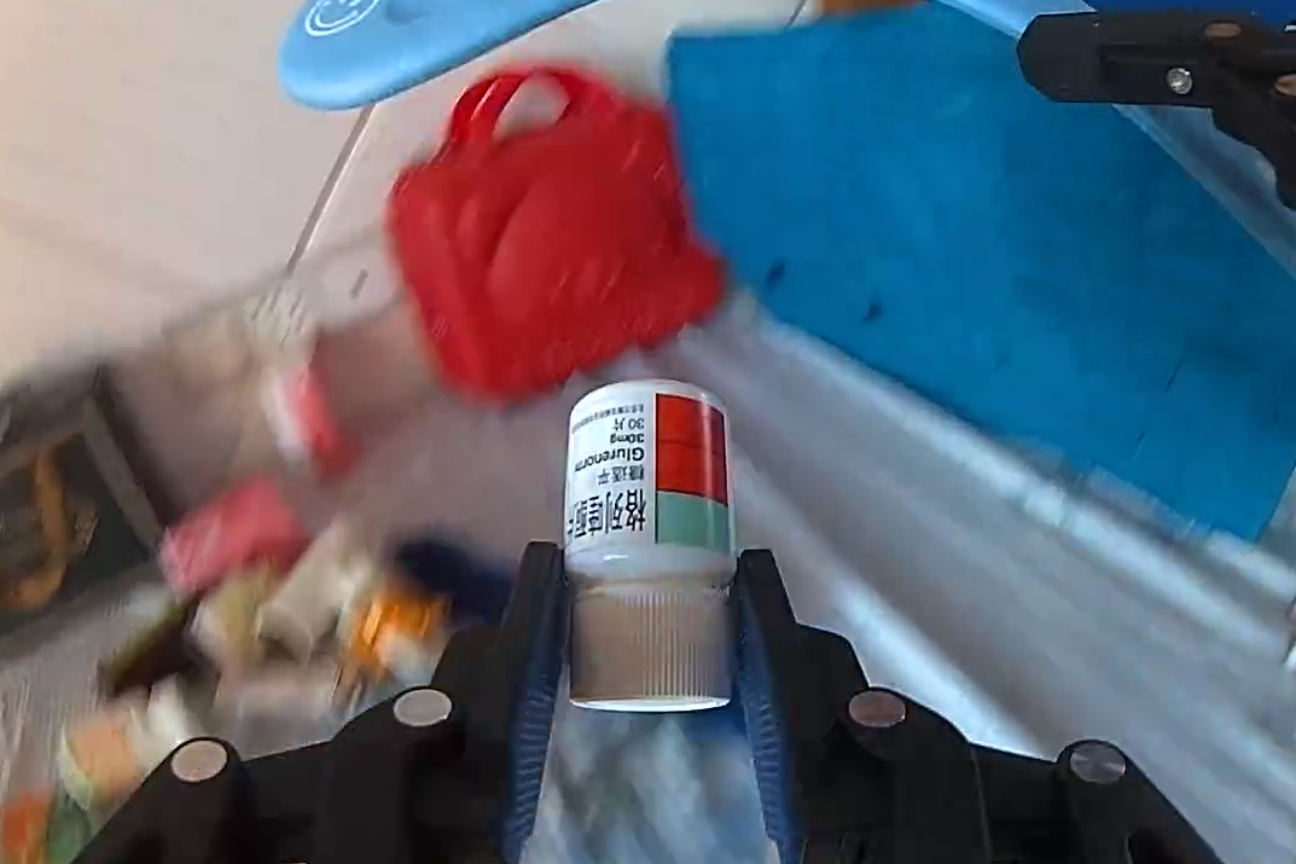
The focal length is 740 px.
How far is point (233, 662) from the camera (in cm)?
42.8
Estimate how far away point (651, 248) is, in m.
0.675
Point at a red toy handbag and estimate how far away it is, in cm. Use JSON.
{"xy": [548, 251], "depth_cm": 62.6}
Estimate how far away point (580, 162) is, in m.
0.627
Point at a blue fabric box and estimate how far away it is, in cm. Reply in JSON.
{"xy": [1007, 251], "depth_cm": 38.2}
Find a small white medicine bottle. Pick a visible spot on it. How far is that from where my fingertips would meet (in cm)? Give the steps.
Where the fingertips would meet: at (638, 574), depth: about 13.1 cm
Small white medicine bottle: at (651, 493), depth: about 11.8 cm
Ahead = object depth - fingertip depth = 11.8 - 13.1 = -1.3 cm
Right of the fingertips: about 0.2 cm
Down from the fingertips: about -1.7 cm
Total distance = sqrt(ahead^2 + right^2 + down^2) = sqrt((-1.3)^2 + 0.2^2 + (-1.7)^2) = 2.1 cm
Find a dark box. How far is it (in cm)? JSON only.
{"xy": [17, 517], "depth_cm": 45.9}
